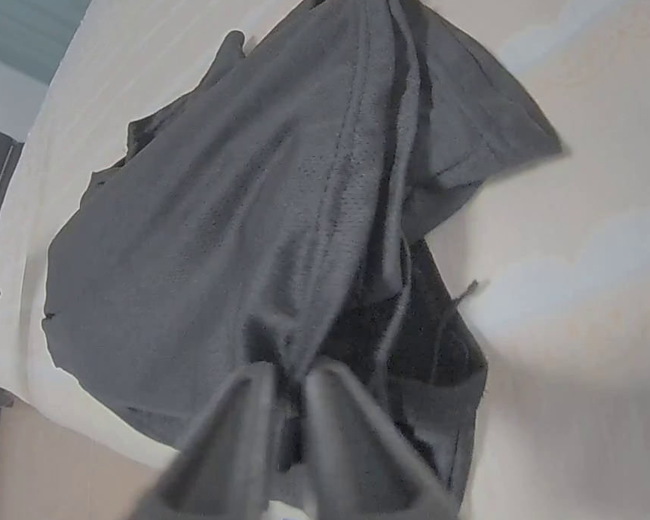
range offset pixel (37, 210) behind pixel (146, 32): 11.9 cm
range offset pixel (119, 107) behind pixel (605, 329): 28.9 cm
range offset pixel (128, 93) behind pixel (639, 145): 28.5 cm
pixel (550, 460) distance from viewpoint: 9.5 cm
